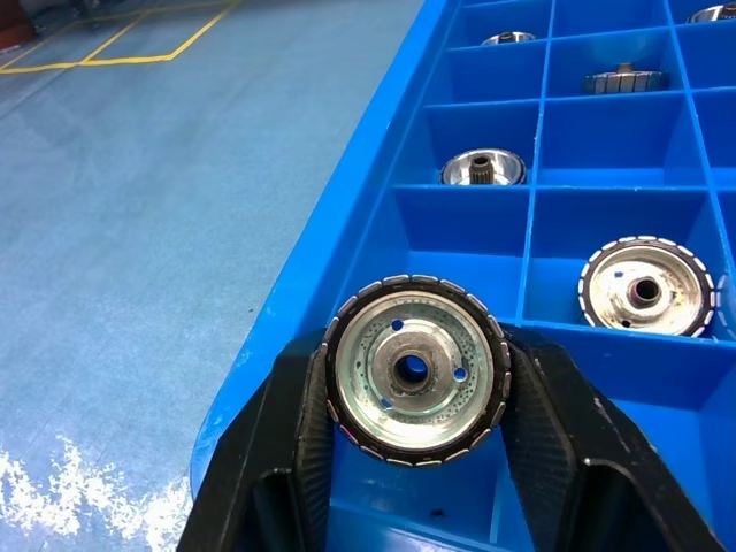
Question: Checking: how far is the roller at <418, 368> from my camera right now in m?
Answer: 0.095 m.

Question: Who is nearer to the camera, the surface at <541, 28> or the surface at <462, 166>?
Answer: The surface at <462, 166>.

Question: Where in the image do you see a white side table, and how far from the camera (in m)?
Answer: Not in view.

